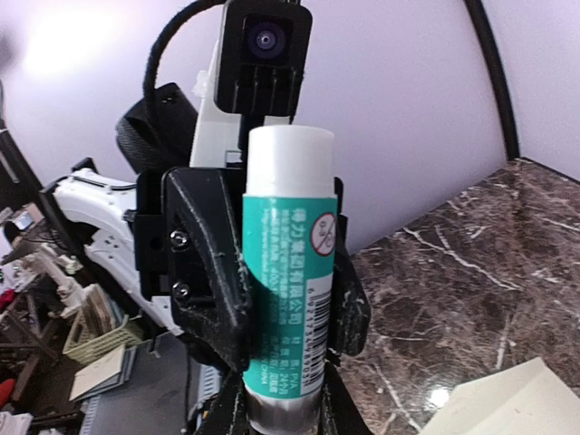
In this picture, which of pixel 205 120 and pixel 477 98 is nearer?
pixel 205 120

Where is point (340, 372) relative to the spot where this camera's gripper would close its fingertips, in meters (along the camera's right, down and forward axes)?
(0.085, 0.174, 0.318)

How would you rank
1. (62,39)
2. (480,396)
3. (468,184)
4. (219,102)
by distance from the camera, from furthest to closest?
(468,184)
(62,39)
(480,396)
(219,102)

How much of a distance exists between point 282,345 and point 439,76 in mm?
659

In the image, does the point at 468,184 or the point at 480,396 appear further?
the point at 468,184

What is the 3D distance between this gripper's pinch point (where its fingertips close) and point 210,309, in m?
0.036

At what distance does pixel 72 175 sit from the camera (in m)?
0.365

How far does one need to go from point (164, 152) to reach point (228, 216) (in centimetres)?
12.4

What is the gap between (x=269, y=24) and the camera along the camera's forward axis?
108 mm

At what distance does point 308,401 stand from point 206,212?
6.3 cm

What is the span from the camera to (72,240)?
1.237 ft

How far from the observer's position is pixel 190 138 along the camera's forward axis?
196 millimetres

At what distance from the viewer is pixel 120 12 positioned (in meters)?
0.420

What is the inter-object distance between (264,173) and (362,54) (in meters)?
0.552

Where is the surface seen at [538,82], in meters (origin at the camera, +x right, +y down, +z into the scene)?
(0.520, -0.273, 0.436)

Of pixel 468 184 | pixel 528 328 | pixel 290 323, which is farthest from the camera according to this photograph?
pixel 468 184

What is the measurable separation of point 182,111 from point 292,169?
0.159 metres

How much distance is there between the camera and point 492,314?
35.4 centimetres

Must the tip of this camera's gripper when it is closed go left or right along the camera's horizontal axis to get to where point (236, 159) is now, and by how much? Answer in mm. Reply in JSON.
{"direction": "left", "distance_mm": 22}

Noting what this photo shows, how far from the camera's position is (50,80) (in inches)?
17.48

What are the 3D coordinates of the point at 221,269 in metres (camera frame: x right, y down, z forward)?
(-0.015, 0.013, 0.074)

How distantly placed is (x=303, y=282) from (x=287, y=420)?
41 millimetres

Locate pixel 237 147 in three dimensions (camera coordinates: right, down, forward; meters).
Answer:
(-0.020, -0.033, 0.142)

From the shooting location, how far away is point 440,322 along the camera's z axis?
395mm

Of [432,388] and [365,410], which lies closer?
[432,388]

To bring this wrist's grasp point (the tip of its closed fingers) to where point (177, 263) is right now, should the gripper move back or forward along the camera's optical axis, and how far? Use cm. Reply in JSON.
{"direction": "forward", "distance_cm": 2.1}

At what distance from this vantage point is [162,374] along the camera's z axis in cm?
57.5
